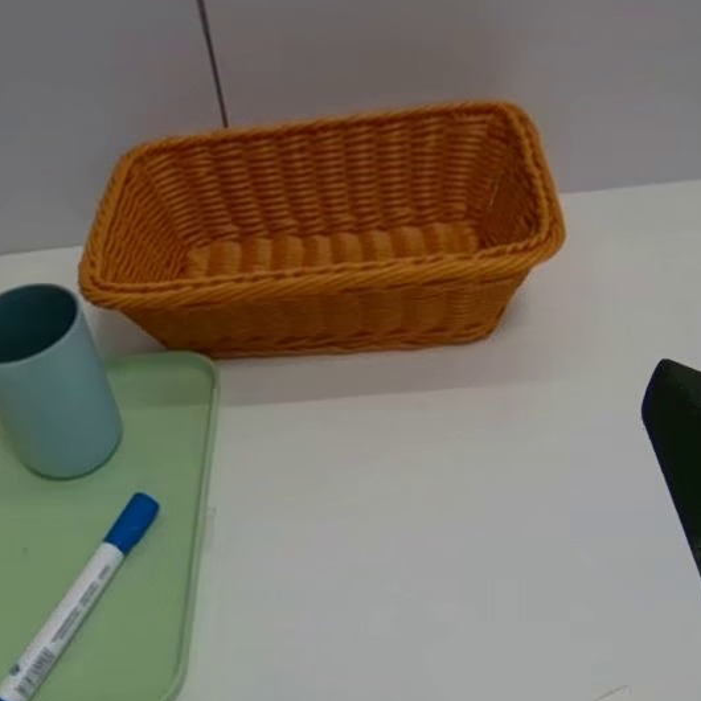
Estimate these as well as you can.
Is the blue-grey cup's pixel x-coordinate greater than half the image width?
No.
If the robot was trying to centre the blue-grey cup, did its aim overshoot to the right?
Yes.
